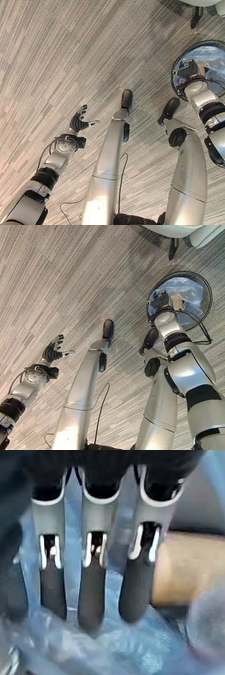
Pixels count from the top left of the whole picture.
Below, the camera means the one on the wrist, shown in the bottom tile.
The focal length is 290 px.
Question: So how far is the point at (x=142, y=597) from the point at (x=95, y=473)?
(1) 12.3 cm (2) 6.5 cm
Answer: 1

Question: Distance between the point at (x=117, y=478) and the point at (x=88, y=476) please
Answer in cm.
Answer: 0.8 cm

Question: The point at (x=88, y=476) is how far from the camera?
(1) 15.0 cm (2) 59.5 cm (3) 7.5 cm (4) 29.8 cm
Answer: 3

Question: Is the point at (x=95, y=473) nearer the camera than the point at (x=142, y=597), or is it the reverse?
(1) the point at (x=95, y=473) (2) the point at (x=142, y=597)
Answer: 1

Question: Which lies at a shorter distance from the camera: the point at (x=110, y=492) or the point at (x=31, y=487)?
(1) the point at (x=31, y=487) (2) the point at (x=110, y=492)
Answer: 1

